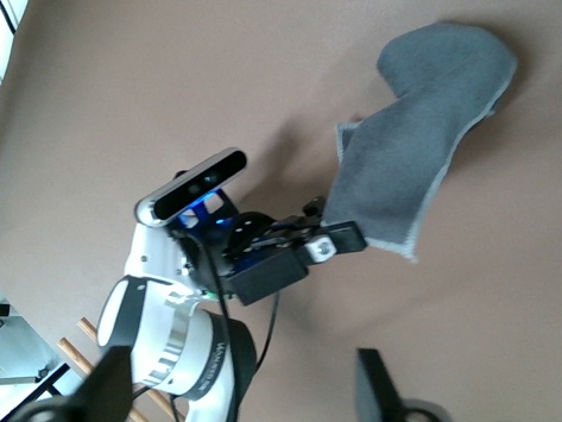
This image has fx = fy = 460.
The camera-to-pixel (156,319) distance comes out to 16in.
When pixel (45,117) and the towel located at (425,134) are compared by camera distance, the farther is pixel (45,117).
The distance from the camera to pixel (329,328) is 25in.
